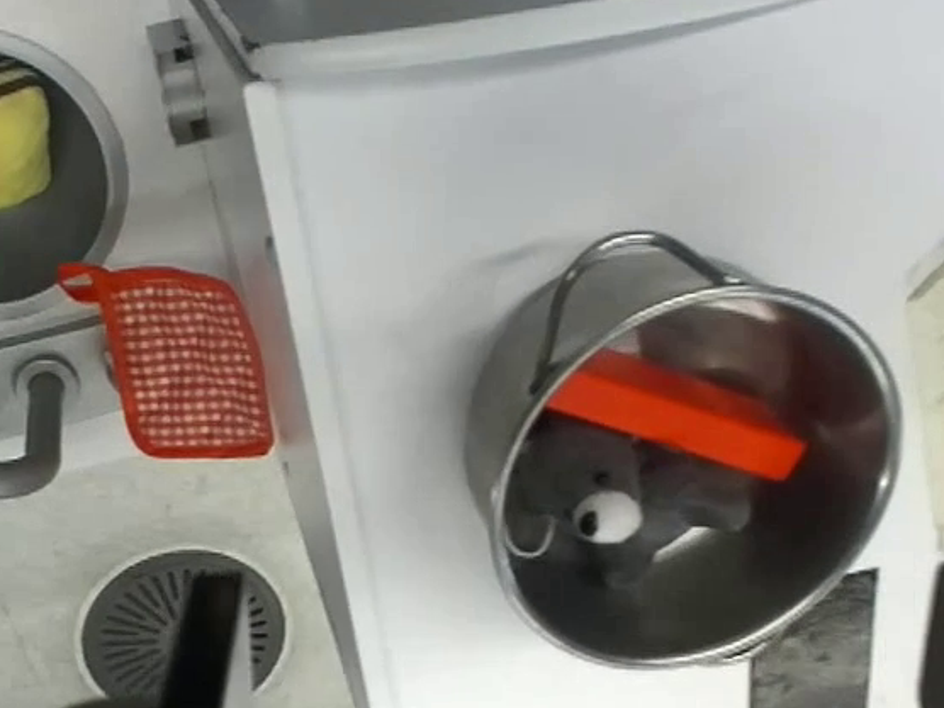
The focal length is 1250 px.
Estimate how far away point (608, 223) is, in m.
0.37
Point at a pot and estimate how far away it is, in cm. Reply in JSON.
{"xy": [652, 303], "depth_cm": 32.4}
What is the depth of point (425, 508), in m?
0.40
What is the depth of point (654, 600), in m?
0.39
